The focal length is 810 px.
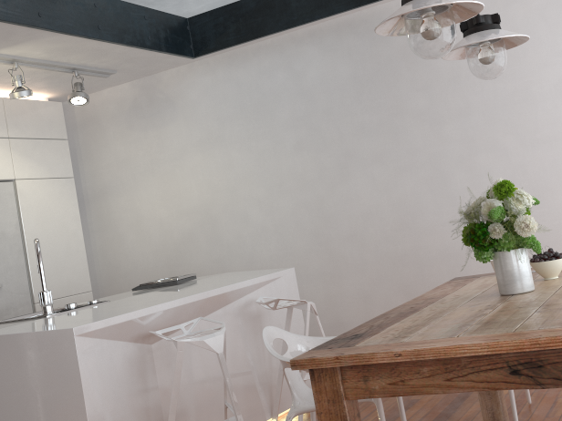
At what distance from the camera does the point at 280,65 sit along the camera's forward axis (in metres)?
5.80

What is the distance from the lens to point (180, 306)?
162 inches

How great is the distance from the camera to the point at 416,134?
5379 millimetres

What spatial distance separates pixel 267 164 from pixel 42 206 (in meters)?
1.73

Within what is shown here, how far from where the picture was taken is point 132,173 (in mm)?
6450

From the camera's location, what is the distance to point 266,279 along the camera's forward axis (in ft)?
16.2

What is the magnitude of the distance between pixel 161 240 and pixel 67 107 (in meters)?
1.44

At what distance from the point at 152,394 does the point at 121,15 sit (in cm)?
257

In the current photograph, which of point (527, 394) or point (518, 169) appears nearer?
point (527, 394)

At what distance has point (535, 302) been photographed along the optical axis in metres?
2.79

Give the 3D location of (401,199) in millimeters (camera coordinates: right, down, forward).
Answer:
(808, -78, 5452)

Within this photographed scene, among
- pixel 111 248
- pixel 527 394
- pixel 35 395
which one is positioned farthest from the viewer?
pixel 111 248

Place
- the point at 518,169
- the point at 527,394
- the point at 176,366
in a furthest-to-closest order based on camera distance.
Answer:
the point at 518,169, the point at 527,394, the point at 176,366

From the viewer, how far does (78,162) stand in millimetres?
6702

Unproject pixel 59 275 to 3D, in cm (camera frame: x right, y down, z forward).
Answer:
(-167, 49, 608)

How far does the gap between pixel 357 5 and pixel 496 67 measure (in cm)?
212

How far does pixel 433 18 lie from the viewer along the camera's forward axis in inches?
105

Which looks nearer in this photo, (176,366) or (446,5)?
(446,5)

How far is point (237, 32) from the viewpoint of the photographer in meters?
5.79

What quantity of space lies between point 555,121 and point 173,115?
9.22ft

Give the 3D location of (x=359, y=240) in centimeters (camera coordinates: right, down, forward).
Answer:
(54, 20, 561)

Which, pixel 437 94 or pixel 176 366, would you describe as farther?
pixel 437 94

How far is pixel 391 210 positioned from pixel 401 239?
206 mm
